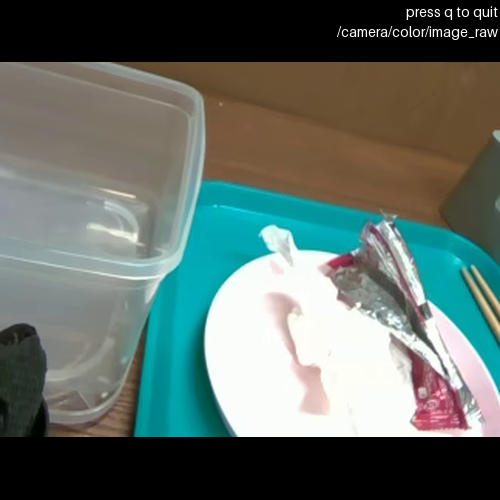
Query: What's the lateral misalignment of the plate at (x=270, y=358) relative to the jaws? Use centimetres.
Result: left by 0.8
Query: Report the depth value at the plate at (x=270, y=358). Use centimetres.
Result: 29.1
